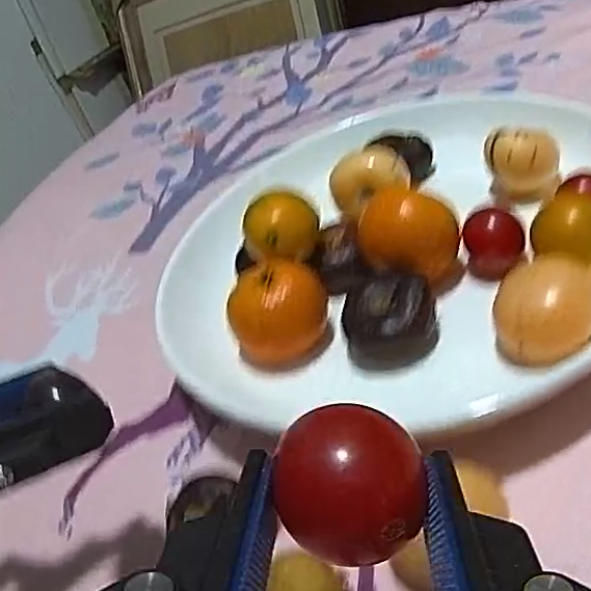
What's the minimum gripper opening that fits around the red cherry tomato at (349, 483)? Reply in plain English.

The width of the red cherry tomato at (349, 483) is 2.8 centimetres.

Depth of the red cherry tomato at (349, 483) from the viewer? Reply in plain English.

Along the camera's viewing axis, the red cherry tomato at (349, 483) is 11.0 centimetres out.

